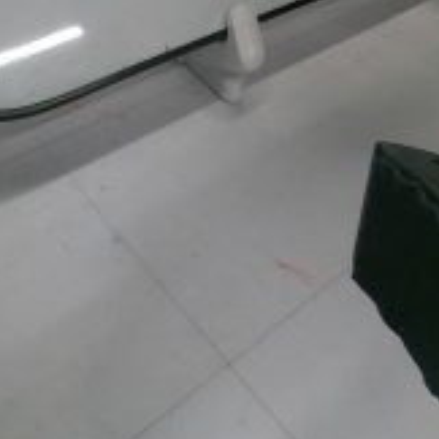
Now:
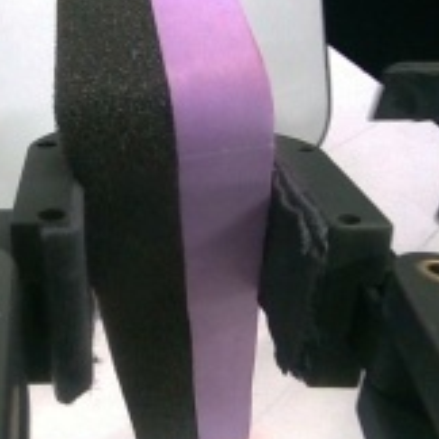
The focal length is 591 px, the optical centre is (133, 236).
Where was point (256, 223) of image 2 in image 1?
moved
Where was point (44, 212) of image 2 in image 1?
on the gripper
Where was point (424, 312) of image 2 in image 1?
on the gripper
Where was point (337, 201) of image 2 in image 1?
on the gripper
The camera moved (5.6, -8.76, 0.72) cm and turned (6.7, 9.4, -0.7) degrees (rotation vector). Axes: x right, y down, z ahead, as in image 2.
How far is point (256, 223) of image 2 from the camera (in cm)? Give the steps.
Match in image 1: it moved, so can't triangulate
Depth ≈ 9.3 cm
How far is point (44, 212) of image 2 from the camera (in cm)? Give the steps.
Match in image 1: it moves with the camera, so can't triangulate
Depth ≈ 8.1 cm
